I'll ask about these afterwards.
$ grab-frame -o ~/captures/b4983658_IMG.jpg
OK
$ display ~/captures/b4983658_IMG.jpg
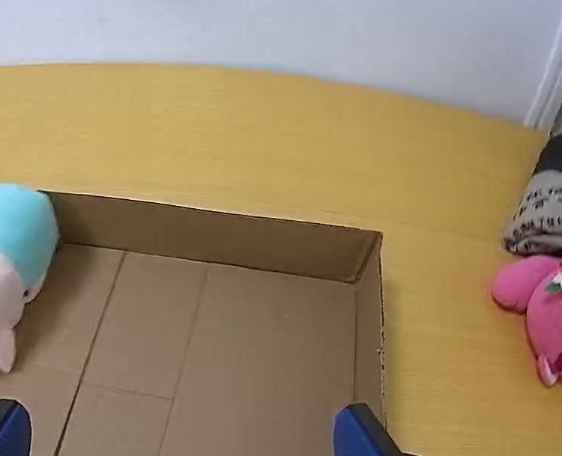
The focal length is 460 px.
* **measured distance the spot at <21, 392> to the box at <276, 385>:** 24.4 centimetres
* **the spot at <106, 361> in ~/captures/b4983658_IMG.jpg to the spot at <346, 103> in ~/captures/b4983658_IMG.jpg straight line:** 62.9 centimetres
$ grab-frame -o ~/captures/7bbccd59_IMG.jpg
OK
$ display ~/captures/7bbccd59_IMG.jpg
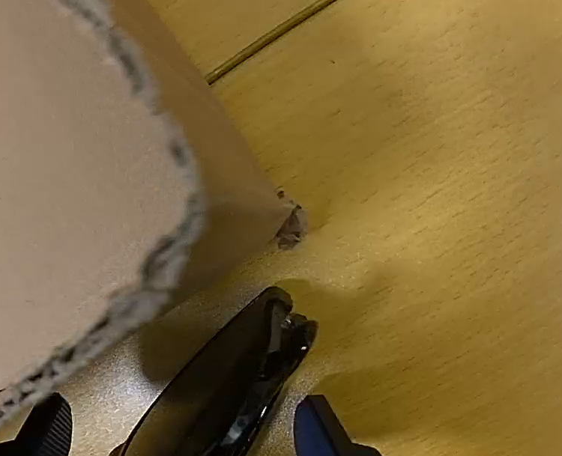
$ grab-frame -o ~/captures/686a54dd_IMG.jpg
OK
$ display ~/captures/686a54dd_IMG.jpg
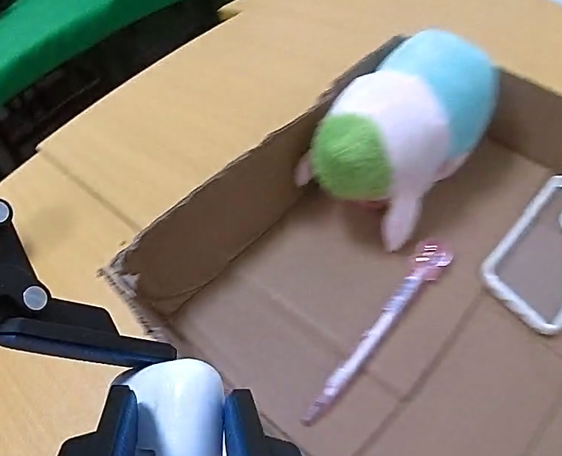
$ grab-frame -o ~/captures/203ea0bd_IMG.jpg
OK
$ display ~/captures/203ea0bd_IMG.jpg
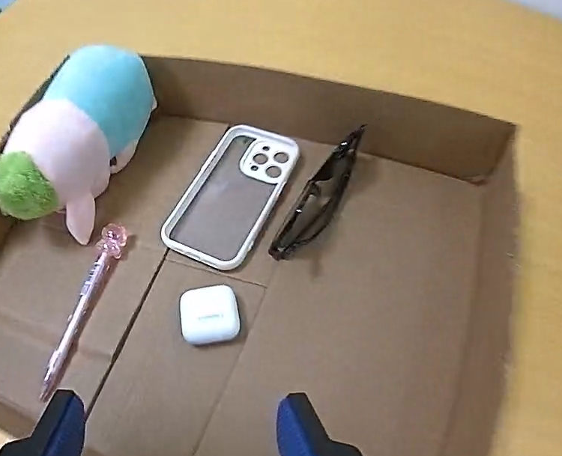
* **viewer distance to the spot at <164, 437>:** 29.3 centimetres
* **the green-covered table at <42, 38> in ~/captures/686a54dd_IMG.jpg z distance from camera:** 84.7 centimetres
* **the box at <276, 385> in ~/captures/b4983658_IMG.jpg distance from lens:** 41.5 centimetres
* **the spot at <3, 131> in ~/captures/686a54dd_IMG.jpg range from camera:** 99.7 centimetres
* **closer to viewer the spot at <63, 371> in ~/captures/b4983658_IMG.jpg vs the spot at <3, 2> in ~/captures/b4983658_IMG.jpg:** The spot at <63, 371> in ~/captures/b4983658_IMG.jpg
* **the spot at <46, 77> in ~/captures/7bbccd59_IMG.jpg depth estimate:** 13.0 centimetres
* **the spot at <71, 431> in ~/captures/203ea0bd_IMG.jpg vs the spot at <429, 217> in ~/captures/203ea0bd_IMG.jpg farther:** The spot at <429, 217> in ~/captures/203ea0bd_IMG.jpg
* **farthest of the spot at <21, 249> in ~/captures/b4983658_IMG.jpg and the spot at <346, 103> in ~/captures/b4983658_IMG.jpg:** The spot at <346, 103> in ~/captures/b4983658_IMG.jpg
